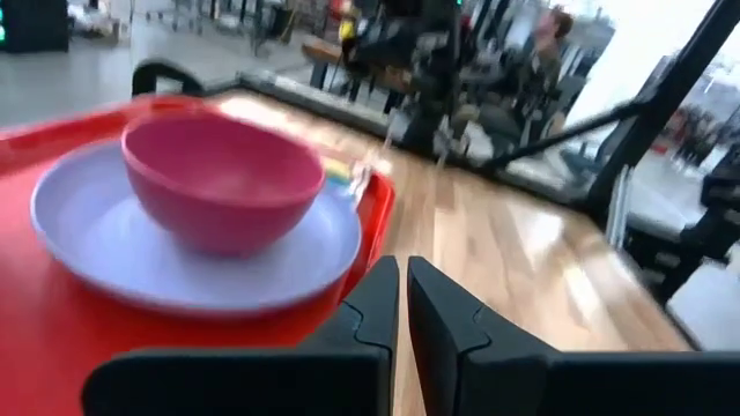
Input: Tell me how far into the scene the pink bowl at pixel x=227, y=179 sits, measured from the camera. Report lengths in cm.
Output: 34.5
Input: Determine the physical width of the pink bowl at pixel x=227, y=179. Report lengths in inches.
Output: 4.8
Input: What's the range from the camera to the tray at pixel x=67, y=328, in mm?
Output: 217
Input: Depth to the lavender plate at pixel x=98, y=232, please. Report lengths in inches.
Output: 11.0
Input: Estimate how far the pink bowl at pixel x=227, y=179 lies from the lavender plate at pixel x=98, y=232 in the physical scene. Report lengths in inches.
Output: 4.2
